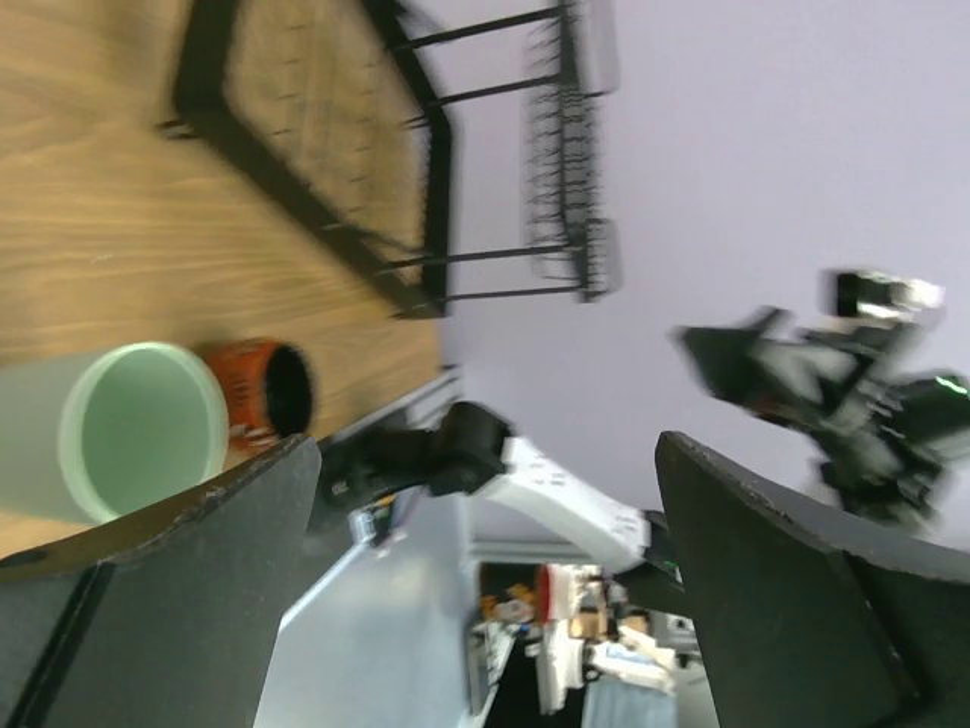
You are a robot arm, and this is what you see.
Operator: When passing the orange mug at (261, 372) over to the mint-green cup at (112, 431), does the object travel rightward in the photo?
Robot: no
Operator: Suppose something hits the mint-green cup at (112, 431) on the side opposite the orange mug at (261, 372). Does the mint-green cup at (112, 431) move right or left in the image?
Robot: right
